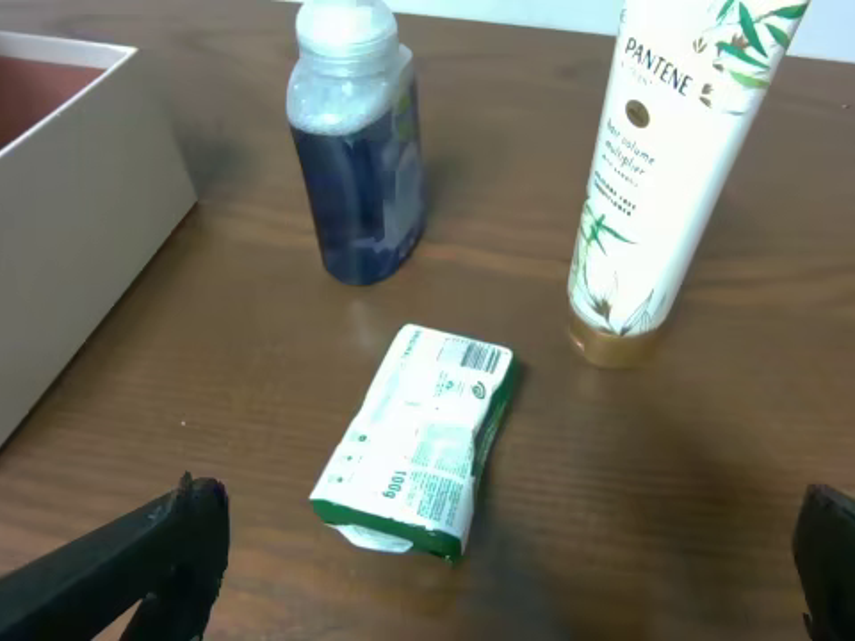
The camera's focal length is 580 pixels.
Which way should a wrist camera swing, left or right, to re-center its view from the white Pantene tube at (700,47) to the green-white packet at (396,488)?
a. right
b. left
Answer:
b
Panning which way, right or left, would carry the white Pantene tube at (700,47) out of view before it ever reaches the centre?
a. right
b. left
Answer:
b
